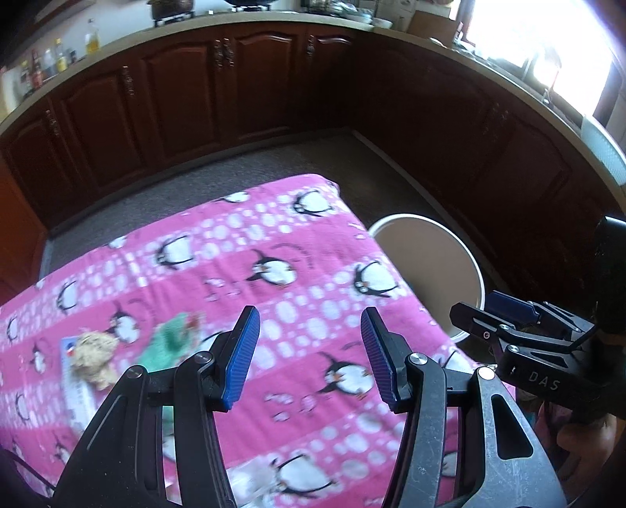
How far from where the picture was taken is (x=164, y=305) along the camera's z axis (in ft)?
0.743

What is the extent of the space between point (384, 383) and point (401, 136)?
1.334 m

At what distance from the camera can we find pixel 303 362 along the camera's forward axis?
214 millimetres

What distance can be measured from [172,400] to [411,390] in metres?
0.080

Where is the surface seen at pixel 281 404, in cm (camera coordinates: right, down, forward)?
(-2.5, 13.6, 19.0)

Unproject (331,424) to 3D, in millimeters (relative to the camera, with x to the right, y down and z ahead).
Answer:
(20, 154, 181)

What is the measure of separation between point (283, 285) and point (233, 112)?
1.086m

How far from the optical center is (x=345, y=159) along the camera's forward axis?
4.290ft

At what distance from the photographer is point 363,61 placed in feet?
3.345

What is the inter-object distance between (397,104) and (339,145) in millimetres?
467

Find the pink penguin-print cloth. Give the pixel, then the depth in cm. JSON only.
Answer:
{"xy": [274, 274], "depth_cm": 26.4}

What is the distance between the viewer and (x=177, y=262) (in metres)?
0.257

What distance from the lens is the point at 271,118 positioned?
1.127 m

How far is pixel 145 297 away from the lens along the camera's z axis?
0.745 feet

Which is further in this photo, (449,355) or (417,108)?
(417,108)

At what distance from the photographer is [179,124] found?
34.59 inches

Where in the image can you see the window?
(548, 51)

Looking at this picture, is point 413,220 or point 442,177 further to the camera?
point 442,177
